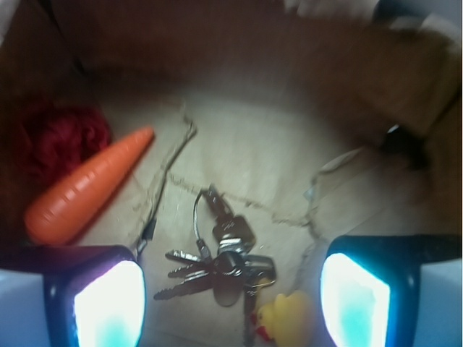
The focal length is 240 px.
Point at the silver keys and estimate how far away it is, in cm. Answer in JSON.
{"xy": [221, 264], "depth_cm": 14.4}
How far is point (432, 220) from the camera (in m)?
0.140
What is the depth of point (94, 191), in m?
0.139
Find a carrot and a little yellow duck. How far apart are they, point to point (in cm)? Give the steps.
Carrot: pixel (87, 192), depth: about 13.6 cm
Little yellow duck: pixel (286, 321), depth: about 12.5 cm
Difference across the image: about 13.3 cm
Depth difference = 13.6 - 12.5 = 1.1 cm
Total distance = sqrt(difference across the image^2 + depth difference^2) = sqrt(13.3^2 + 1.1^2) = 13.3 cm
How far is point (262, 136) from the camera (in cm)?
17.4
